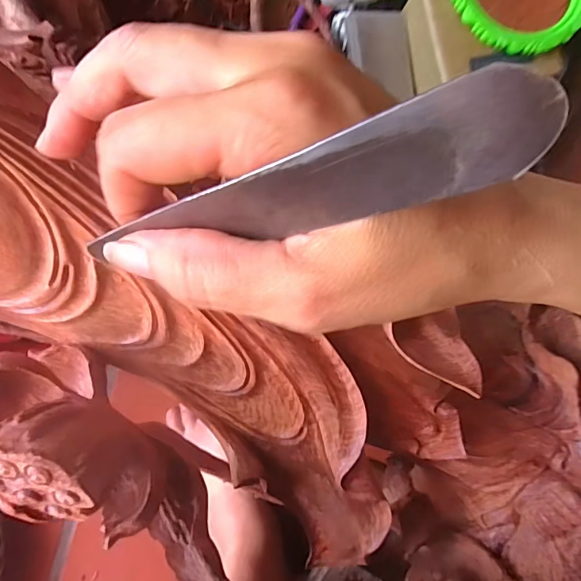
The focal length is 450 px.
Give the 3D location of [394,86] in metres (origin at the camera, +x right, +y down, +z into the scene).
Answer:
(0.103, -0.203, 0.425)

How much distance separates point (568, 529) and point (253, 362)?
18.5cm

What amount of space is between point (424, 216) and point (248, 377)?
0.123 meters

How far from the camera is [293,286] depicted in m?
0.110

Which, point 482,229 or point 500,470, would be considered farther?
point 500,470

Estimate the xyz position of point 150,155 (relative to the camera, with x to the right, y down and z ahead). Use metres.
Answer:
(-0.033, -0.032, 0.103)

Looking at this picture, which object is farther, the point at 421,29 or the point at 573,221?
the point at 421,29

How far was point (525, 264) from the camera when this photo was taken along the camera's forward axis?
0.118 meters

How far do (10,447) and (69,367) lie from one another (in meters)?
0.068

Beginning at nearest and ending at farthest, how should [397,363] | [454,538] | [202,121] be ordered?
[202,121] → [397,363] → [454,538]

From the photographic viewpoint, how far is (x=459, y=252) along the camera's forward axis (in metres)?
0.111

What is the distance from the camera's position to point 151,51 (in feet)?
0.363

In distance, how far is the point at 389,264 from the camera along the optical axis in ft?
0.355

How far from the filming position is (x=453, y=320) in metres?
0.237

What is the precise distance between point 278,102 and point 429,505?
11.52 inches

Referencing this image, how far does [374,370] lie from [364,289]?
121 millimetres

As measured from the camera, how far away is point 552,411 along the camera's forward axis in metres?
0.258

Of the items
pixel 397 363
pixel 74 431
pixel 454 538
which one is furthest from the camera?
pixel 454 538

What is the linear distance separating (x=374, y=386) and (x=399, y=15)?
36.3 centimetres

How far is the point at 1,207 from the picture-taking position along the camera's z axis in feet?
0.502

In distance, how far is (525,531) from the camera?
0.840 feet

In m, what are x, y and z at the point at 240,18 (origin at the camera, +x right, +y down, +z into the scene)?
(-0.049, -0.269, 0.417)
